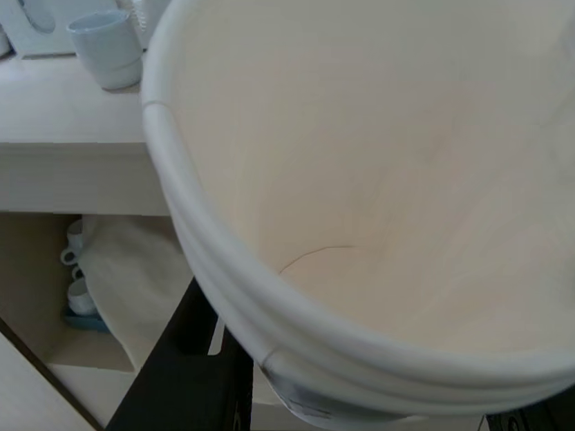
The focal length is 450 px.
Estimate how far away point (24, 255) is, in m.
0.814
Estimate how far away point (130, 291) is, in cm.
82.2
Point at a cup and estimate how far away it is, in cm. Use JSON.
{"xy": [101, 31], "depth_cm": 51.3}
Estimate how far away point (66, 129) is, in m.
0.495
